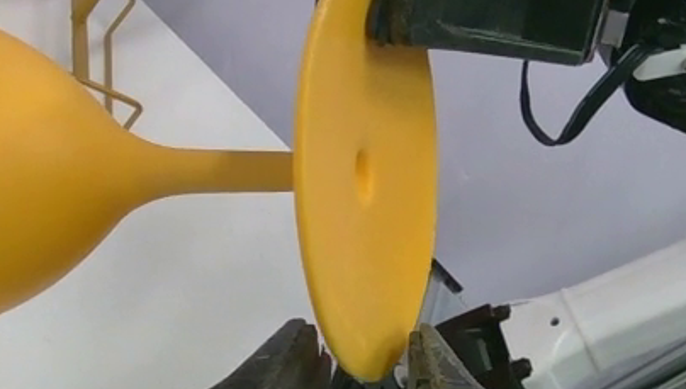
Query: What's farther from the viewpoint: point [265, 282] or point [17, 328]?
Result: Of the pair point [265, 282] and point [17, 328], the one farther out is point [265, 282].
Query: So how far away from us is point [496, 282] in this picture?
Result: In this image, the depth of point [496, 282] is roughly 32.9 inches.
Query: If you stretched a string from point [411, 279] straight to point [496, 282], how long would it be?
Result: Taking depth into account, point [411, 279] and point [496, 282] are 28.1 inches apart.
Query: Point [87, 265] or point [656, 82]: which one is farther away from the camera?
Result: Between point [87, 265] and point [656, 82], the one lying at greater depth is point [87, 265].
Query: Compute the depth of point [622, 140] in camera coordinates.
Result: In camera coordinates, point [622, 140] has a depth of 29.0 inches.
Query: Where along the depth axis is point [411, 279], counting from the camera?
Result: Point [411, 279] is at a depth of 5.7 inches.
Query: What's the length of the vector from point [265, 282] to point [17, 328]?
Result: The 3D distance between point [265, 282] and point [17, 328] comes to 8.8 inches.
